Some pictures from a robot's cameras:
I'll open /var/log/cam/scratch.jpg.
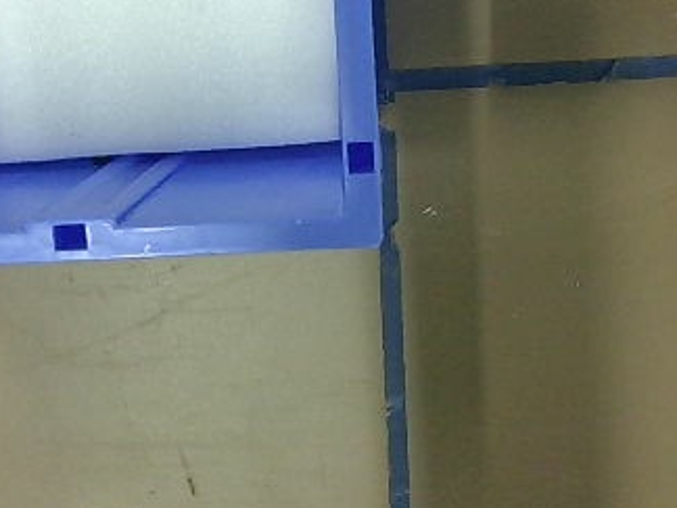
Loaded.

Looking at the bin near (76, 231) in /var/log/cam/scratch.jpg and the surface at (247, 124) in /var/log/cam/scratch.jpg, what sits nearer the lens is the bin near (76, 231) in /var/log/cam/scratch.jpg.
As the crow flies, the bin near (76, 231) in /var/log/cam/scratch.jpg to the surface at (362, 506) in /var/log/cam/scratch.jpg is 9.4 in.
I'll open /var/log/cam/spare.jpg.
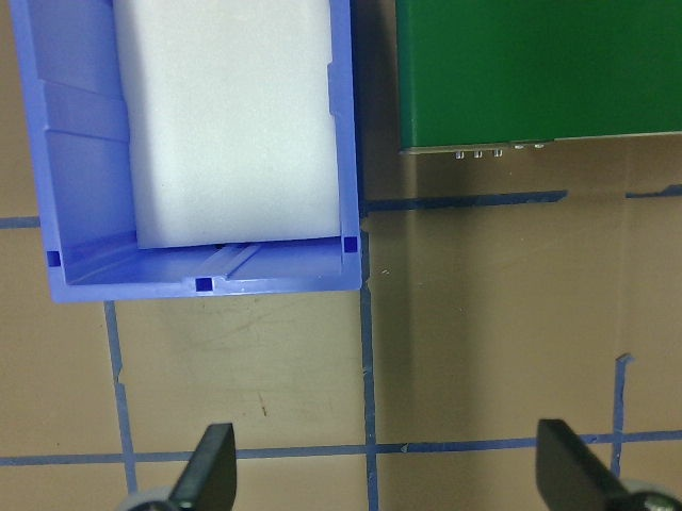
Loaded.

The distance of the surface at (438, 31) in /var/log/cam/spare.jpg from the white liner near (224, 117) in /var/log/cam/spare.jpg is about 7.1 in.
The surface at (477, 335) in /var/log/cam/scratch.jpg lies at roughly 18.4 in from the camera.
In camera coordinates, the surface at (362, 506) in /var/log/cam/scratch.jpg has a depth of 19.3 in.
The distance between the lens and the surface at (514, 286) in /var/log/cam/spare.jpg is 18.0 in.
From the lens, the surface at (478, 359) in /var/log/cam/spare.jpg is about 18.5 in away.
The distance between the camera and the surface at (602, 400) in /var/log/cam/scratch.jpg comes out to 18.6 in.
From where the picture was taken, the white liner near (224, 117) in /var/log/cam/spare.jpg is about 15.9 in away.
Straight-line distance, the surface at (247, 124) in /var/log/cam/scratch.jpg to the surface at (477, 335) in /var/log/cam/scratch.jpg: 6.0 in.
